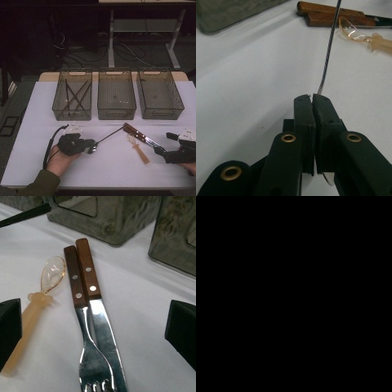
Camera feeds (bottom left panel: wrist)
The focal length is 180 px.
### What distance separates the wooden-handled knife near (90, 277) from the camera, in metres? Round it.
0.18 m.

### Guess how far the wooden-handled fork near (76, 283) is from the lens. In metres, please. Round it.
0.18 m.

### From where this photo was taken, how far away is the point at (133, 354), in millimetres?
140 mm.

